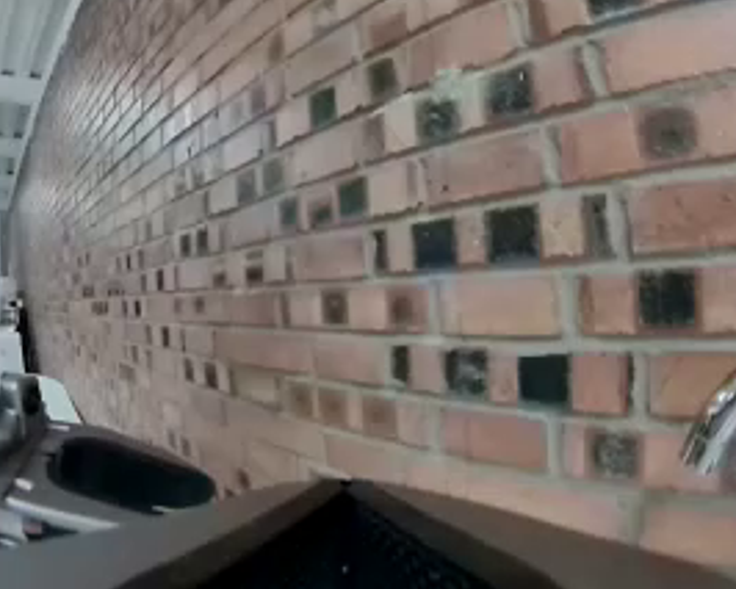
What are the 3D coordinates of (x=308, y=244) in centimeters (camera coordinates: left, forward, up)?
(7.3, 50.8, 6.1)

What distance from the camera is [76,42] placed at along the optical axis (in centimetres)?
146.5

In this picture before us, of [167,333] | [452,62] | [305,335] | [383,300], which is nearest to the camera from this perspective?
[452,62]

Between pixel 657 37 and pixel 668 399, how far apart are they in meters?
0.264

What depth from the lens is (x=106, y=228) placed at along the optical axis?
1.101m

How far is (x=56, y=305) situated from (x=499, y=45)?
2371 millimetres

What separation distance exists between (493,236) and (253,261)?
0.364 metres

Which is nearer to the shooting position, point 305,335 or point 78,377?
point 305,335

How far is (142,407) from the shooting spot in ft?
3.349

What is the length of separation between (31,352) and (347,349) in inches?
153.96

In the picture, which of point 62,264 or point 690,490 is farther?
point 62,264

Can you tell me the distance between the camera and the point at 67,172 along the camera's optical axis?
1518mm

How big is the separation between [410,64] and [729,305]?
13.53 inches

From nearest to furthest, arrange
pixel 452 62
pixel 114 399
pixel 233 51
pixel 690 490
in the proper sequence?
pixel 690 490 → pixel 452 62 → pixel 233 51 → pixel 114 399

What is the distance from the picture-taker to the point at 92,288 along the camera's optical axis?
128.3cm

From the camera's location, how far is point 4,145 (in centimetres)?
311.3

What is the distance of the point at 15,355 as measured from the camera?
293.2 centimetres

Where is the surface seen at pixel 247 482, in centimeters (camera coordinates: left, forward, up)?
(20.7, 67.6, -32.9)

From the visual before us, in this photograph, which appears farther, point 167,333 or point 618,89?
point 167,333

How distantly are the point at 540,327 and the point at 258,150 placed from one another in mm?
438

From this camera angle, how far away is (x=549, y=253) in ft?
1.051

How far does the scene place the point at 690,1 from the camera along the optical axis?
0.723ft

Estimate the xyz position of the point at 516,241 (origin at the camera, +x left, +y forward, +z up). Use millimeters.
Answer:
(-124, 339, 43)
